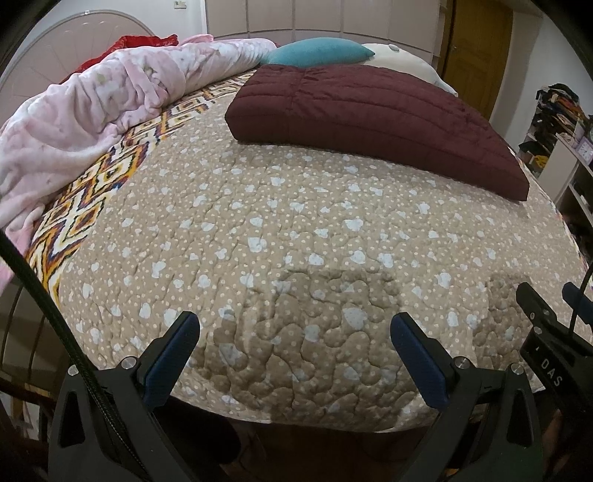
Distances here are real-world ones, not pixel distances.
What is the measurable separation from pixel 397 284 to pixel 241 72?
3.491 feet

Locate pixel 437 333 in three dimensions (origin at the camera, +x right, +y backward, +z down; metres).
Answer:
(0.112, -0.144, 0.066)

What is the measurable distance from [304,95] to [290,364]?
1.055 ft

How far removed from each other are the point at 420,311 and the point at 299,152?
0.248 metres

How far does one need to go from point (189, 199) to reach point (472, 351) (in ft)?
1.061

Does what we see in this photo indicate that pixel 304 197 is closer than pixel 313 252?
No

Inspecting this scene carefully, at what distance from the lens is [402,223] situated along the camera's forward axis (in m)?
0.216

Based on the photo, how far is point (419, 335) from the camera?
0.084 m

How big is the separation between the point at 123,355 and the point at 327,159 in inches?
12.67

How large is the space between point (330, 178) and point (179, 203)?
17.9 centimetres

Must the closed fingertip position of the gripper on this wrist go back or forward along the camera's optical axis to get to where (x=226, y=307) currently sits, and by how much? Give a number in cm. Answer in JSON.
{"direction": "forward", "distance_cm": 2.7}

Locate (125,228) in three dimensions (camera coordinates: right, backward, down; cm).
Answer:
(-19.7, -21.2, -2.3)

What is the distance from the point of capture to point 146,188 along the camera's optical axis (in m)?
0.258

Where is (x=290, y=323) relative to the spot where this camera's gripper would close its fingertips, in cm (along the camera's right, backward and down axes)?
(-0.3, -2.1, 1.7)

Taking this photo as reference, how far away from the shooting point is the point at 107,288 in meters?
0.167

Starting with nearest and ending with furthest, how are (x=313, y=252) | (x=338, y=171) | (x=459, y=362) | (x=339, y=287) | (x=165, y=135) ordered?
(x=459, y=362) < (x=339, y=287) < (x=313, y=252) < (x=338, y=171) < (x=165, y=135)

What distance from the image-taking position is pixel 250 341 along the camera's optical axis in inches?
5.71

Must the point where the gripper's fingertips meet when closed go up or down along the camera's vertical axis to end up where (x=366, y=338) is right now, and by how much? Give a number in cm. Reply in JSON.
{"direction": "down", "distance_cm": 2.8}

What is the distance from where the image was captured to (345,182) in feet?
0.847

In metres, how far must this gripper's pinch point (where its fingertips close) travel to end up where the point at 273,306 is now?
0.033

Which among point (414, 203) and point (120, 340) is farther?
point (414, 203)

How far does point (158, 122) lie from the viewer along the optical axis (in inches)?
17.58

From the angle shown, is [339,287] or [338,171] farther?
[338,171]

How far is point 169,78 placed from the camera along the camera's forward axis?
18.16 inches

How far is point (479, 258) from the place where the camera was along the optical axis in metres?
0.186

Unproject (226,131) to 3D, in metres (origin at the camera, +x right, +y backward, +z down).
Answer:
(-0.118, -0.345, -0.201)

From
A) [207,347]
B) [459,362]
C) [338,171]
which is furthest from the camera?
[338,171]
